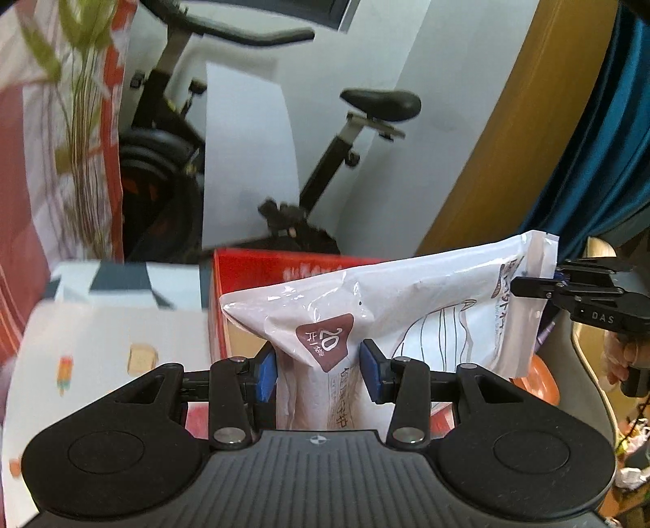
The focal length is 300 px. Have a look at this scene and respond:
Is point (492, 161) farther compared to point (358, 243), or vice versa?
point (358, 243)

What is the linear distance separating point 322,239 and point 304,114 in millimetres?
573

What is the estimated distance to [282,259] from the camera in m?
0.384

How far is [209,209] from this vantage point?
795 millimetres

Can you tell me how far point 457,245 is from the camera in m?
0.848

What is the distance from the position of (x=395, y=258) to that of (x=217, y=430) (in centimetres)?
102.4

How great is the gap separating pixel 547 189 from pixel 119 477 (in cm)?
113.1

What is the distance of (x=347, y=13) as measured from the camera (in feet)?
2.666

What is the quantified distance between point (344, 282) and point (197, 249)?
911 mm

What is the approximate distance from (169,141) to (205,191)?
191 mm

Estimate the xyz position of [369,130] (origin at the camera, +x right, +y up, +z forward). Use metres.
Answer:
(0.208, 0.603, 1.165)

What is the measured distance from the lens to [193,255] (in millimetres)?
977

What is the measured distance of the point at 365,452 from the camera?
0.182 feet

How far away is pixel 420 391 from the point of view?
79mm

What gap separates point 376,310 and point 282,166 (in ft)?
2.810

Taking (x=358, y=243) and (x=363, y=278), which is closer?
(x=363, y=278)

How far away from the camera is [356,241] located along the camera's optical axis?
4.305ft

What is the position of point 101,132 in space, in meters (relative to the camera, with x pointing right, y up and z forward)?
(-0.465, 0.301, 0.470)

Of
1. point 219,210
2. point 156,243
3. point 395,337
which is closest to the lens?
point 395,337

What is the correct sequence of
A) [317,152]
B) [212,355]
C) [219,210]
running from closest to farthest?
[212,355] < [219,210] < [317,152]

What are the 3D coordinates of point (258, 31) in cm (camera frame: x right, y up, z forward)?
(-21.3, 84.2, 79.2)

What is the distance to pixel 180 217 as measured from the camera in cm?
87.9

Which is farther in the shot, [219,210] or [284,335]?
[219,210]
